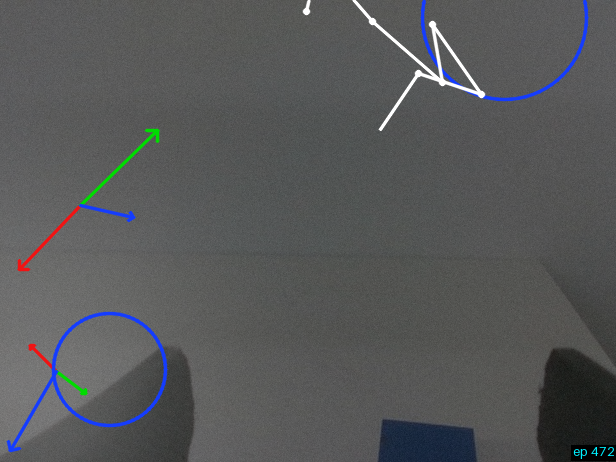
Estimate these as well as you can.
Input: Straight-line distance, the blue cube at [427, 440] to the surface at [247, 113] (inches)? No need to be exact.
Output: approximately 16in
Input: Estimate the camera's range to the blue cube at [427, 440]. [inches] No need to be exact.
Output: approximately 13in
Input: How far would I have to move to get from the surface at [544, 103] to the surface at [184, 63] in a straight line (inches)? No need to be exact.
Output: approximately 15in
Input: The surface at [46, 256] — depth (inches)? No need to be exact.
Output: approximately 27in
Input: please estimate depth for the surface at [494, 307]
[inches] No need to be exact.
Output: approximately 21in
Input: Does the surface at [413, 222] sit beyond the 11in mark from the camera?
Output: yes
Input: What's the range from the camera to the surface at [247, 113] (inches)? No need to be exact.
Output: approximately 24in
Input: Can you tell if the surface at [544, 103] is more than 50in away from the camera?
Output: no
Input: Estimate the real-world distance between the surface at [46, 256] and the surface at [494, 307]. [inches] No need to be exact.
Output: approximately 20in
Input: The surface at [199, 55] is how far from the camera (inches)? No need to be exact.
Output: approximately 24in
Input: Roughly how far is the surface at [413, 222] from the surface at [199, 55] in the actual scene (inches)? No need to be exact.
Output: approximately 11in
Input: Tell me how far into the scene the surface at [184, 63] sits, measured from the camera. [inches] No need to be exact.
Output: approximately 24in
